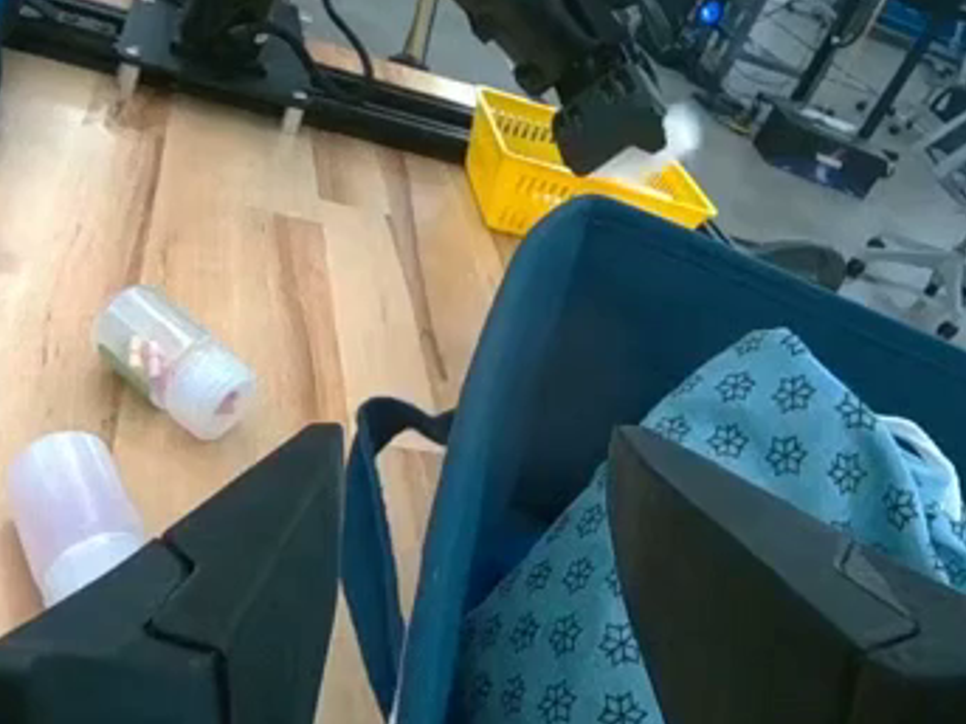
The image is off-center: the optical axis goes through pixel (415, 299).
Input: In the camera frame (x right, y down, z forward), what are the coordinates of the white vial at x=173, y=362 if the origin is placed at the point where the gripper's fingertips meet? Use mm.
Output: (-98, 3, 230)
